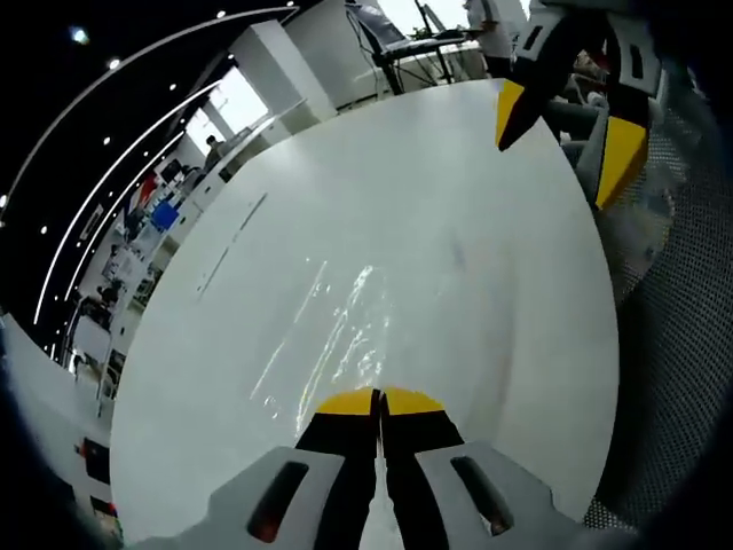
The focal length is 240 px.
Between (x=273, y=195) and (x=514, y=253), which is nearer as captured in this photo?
(x=514, y=253)

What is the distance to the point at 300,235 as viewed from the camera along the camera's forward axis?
0.327 m

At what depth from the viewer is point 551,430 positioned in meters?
0.095

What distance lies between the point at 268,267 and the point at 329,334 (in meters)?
0.164

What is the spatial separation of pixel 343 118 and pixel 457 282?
721 millimetres

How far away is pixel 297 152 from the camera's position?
0.619m

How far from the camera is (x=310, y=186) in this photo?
0.416m

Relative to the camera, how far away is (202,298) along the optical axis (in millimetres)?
379

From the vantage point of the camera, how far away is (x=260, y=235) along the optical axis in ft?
1.288

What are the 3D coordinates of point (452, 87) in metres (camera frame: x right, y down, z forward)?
(0.219, -0.515, 0.489)

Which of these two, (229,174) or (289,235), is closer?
(289,235)

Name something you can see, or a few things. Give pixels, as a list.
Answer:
- clear resealable bag [332, 332]
- mesh chair [676, 345]

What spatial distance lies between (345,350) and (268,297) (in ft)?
0.463

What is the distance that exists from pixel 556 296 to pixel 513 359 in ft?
0.190

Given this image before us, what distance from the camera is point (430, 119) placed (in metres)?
0.391

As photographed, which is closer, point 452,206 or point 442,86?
point 452,206

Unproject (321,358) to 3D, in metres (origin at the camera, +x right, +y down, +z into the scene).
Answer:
(-0.045, 0.071, 0.200)

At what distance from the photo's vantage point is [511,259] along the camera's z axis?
0.175 metres
